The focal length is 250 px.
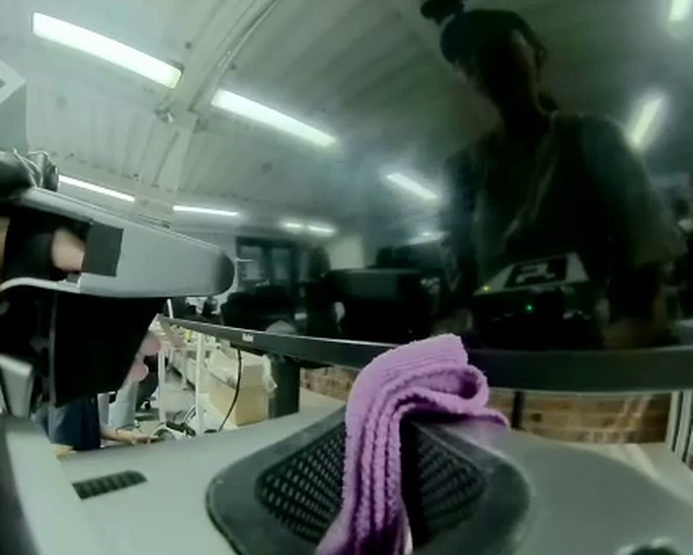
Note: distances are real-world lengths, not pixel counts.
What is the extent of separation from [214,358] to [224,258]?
1.02 metres

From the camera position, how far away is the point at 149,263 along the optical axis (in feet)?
0.30

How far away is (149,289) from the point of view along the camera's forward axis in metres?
0.10

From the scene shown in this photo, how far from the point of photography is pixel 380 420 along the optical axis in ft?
0.28

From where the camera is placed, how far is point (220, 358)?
0.95 meters

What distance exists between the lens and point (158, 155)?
8.628 feet

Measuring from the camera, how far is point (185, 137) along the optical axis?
235.9cm

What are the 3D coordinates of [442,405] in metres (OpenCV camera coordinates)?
(0.036, 0.049, 0.083)

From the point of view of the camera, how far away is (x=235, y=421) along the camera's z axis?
0.81m

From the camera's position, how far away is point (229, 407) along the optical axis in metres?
0.85

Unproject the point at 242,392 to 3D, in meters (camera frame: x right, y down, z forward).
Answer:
(-0.383, 0.409, 0.814)

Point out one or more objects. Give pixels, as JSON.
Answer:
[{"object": "cloth", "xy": [392, 433]}]
